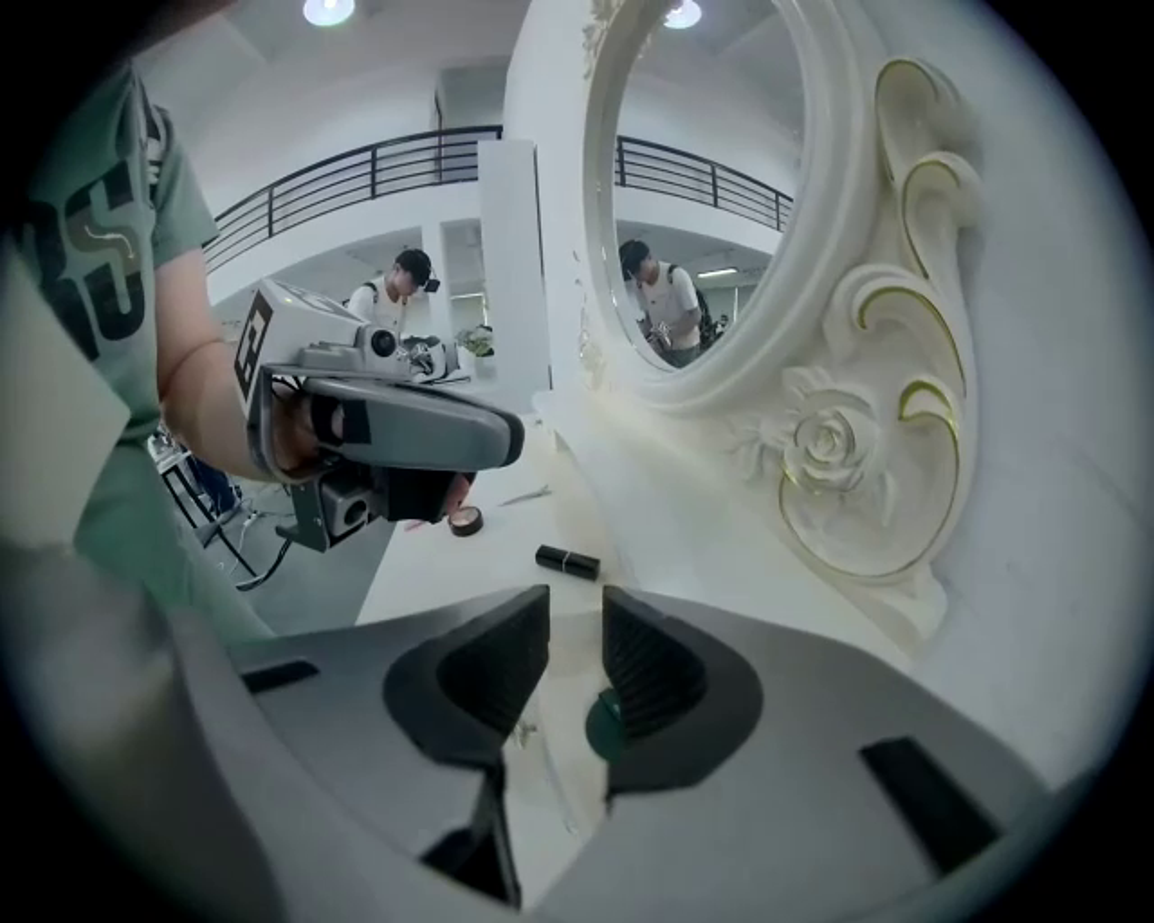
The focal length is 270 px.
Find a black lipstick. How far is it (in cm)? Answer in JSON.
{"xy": [567, 563], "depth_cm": 28.9}
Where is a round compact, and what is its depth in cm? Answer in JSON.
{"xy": [467, 521], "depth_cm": 35.9}
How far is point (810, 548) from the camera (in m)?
0.15
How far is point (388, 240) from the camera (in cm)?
231.4
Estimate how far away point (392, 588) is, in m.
0.27
